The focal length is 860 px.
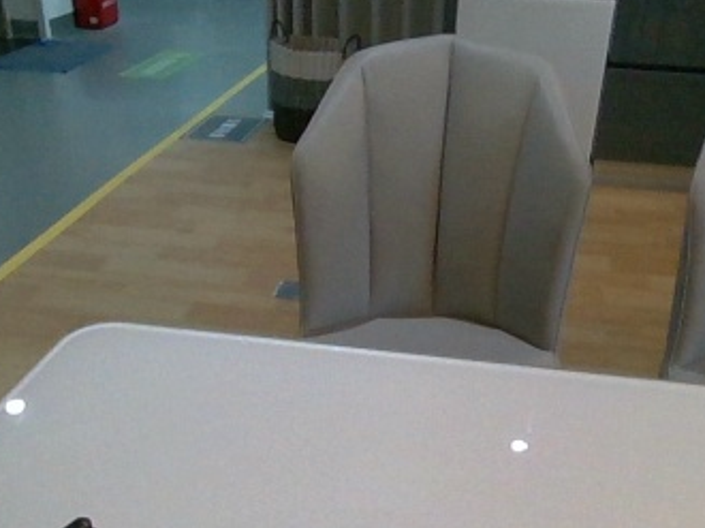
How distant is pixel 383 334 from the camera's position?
1471 mm

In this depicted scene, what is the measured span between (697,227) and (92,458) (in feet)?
3.203

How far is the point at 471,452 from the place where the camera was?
688 millimetres

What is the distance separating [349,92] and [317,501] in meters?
0.877

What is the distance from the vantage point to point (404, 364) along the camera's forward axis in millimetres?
813

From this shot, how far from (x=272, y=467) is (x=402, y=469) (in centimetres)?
10.5

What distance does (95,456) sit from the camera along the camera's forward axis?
2.254ft

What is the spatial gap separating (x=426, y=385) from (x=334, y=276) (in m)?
0.689

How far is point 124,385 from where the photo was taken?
30.97 inches

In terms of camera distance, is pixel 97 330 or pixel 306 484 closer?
pixel 306 484

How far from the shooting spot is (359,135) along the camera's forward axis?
141.3 centimetres

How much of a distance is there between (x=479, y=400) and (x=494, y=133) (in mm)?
714

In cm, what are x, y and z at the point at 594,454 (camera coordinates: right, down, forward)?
(20.0, 15.6, 68.4)

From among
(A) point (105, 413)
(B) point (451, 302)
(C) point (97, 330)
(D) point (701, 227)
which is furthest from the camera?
(B) point (451, 302)

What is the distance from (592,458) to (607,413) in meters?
0.069

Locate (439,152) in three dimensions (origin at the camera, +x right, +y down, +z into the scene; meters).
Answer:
(0.143, -0.179, 1.432)

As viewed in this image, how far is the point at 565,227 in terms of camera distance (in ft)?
4.363

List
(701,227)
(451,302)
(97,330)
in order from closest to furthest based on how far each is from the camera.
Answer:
(97,330) → (701,227) → (451,302)

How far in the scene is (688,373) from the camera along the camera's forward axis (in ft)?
4.426

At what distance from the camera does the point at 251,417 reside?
0.736 meters

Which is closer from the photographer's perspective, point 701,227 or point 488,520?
point 488,520

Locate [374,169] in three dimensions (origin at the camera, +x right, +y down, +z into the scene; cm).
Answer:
(3.8, -15.1, 144.1)

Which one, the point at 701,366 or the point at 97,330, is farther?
the point at 701,366
